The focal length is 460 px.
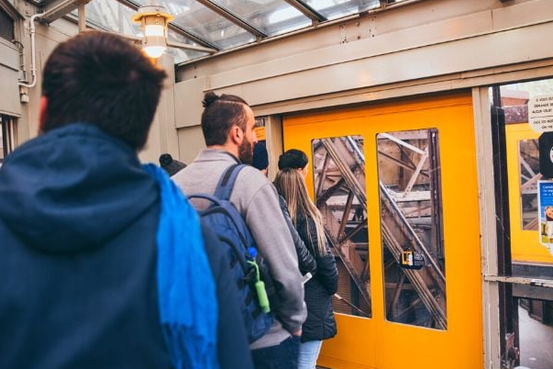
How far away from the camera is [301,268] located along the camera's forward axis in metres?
2.89

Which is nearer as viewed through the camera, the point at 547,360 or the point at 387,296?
the point at 547,360

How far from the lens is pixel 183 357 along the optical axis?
0.97 m

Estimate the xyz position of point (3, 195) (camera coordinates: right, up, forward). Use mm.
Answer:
(-521, -22, 889)

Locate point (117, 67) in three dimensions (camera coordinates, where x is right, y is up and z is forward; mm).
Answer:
(-338, 249, 991)

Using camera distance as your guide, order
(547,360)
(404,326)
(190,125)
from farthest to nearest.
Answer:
1. (190,125)
2. (404,326)
3. (547,360)

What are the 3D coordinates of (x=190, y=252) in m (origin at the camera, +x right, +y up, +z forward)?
(-0.18, -0.15, 0.99)

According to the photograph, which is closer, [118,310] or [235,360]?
[118,310]

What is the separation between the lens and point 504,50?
126 inches

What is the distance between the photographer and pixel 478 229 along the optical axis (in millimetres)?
3571

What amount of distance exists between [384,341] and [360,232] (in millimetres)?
977

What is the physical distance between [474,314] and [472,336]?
7.0 inches

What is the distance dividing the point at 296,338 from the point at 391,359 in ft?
7.88

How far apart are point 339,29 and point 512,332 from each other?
2.85 m

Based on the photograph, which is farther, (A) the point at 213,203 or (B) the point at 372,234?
(B) the point at 372,234

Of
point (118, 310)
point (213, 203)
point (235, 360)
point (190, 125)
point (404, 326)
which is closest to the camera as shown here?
point (118, 310)

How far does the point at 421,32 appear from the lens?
3.60 meters

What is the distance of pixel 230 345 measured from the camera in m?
1.08

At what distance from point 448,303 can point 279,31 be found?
293cm

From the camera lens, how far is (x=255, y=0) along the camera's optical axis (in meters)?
4.19

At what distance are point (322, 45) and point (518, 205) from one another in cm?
216

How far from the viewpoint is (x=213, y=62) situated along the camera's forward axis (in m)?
5.16

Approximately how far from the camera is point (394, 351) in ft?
13.2
